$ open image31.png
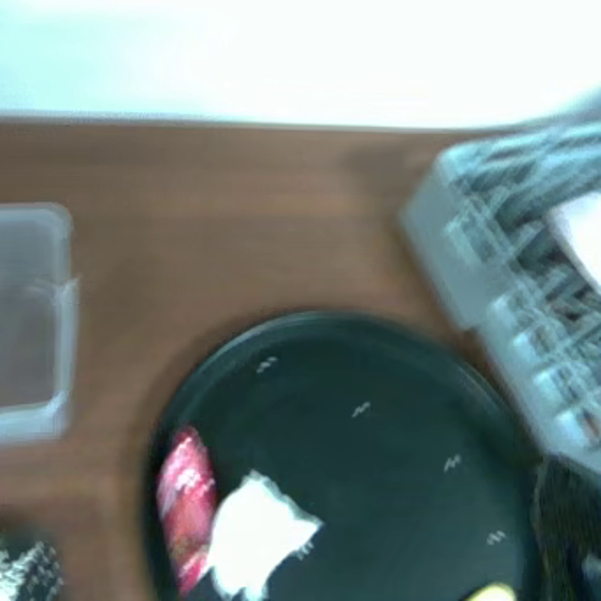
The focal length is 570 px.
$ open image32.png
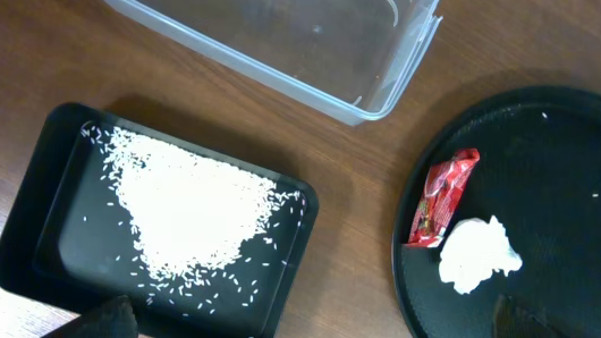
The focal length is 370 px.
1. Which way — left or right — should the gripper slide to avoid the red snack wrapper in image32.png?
Left.
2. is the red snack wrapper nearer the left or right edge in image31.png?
Left.
